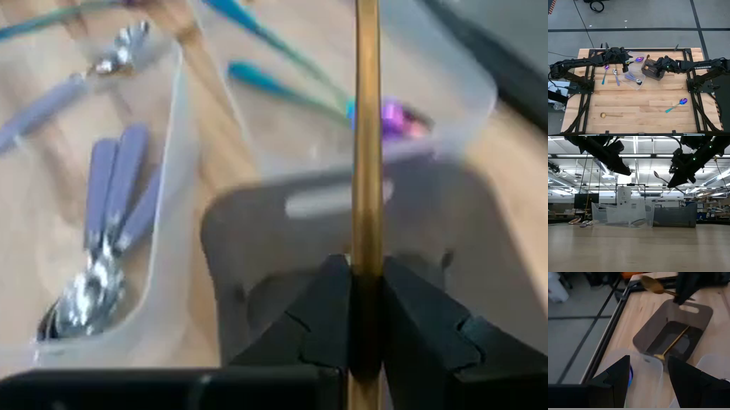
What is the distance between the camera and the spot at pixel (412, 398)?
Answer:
7.8 cm
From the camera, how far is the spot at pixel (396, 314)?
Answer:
8.4 cm
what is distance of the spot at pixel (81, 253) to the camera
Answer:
30.9 cm
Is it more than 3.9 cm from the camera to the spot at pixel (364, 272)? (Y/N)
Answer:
Y
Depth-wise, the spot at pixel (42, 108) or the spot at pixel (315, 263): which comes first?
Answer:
The spot at pixel (315, 263)
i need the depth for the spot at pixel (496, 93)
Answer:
34.2 cm
